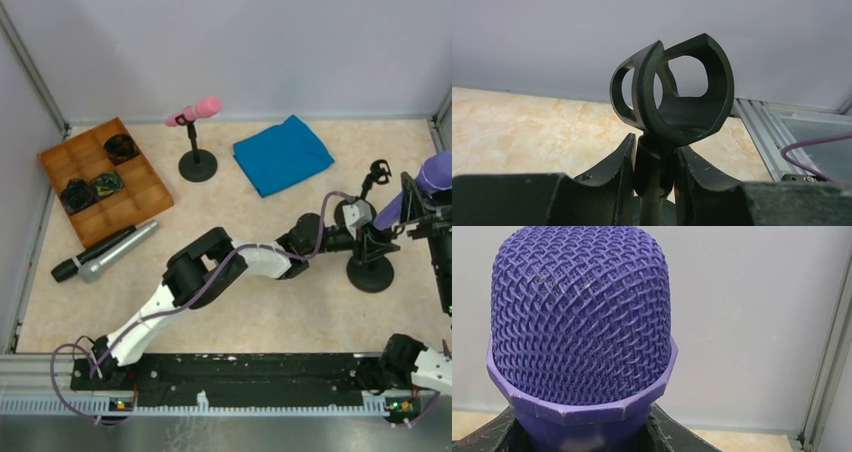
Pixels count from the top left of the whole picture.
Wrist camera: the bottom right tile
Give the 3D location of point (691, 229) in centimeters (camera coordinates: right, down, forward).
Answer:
(7.0, -20.0, 68.1)

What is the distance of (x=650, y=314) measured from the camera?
8.2cm

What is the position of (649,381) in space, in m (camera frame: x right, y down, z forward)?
(-0.001, 0.010, 0.085)

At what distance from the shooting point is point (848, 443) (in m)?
0.706

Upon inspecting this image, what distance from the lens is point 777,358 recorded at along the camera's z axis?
0.789 m

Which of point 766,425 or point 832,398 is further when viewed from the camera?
point 766,425

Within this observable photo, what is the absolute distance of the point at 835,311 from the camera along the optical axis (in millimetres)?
734

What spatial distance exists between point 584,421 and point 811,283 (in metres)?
0.721

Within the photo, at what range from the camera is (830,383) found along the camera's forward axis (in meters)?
0.773

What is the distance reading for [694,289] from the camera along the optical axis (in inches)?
28.74

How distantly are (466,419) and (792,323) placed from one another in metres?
0.752

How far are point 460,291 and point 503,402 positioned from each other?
297 mm

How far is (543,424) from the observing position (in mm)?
83

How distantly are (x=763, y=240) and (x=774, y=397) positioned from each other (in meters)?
0.341

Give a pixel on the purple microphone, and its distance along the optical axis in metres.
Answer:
[582, 308], 0.073 metres

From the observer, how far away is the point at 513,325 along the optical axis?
0.077 metres

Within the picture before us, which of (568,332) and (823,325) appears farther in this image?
(823,325)
